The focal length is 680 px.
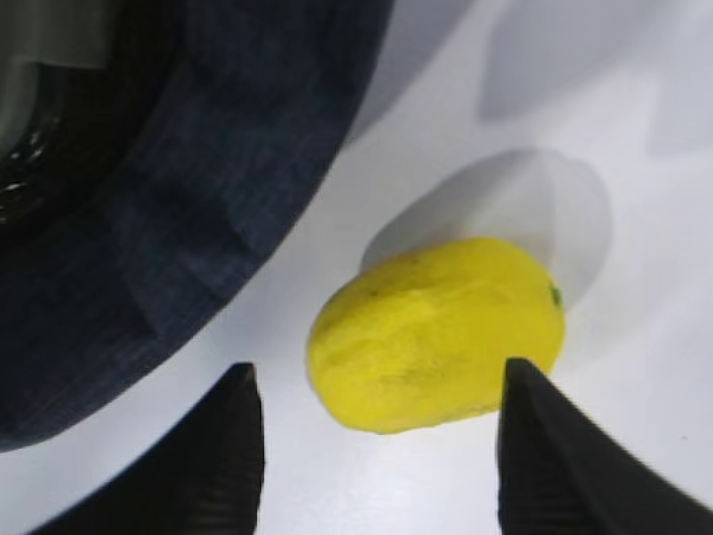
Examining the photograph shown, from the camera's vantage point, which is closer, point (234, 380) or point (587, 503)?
point (587, 503)

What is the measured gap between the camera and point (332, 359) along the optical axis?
0.561 ft

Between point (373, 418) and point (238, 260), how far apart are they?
0.053 metres

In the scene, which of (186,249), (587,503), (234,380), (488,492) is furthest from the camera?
(488,492)

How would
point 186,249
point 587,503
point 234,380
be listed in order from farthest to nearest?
point 186,249 > point 234,380 > point 587,503

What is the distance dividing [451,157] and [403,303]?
54mm

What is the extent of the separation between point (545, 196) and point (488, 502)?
0.098 m

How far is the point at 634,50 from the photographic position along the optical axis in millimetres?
173

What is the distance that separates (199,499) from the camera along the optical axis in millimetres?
83

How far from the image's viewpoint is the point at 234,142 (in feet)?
0.472

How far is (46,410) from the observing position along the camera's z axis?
0.522 feet

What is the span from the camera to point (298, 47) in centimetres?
12.8

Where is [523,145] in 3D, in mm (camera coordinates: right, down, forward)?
(46, -34, 187)

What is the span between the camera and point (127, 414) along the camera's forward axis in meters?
0.256

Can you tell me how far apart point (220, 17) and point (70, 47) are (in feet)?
0.149

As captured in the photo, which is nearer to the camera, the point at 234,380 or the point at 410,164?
the point at 234,380

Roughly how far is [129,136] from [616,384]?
0.146 meters

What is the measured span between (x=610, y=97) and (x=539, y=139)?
21mm

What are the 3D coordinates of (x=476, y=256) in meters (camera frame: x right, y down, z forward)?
(0.029, -0.003, 0.165)

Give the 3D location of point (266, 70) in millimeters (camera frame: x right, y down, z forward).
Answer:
(-17, -38, 133)

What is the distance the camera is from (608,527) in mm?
70

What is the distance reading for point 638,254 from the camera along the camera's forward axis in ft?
0.600
